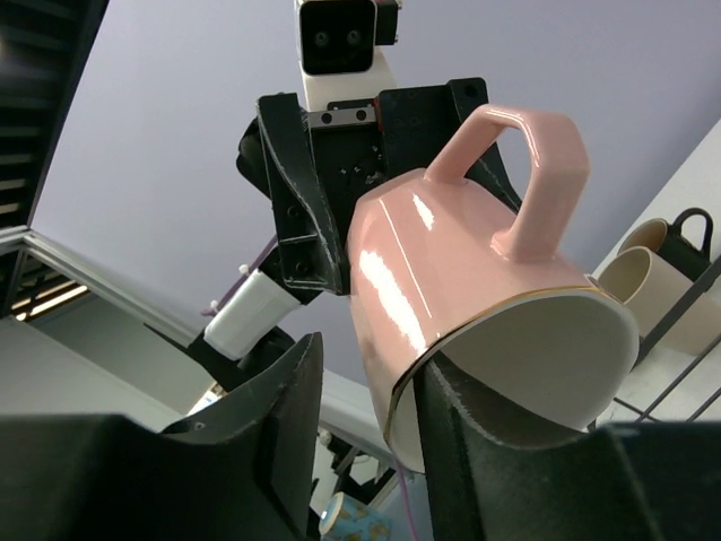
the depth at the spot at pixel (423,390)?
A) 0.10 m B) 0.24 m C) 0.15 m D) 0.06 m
A) 0.10 m
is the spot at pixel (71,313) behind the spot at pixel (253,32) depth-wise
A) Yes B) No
A) Yes
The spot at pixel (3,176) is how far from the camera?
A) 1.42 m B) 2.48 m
B) 2.48 m
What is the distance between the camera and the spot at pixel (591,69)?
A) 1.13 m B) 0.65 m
B) 0.65 m
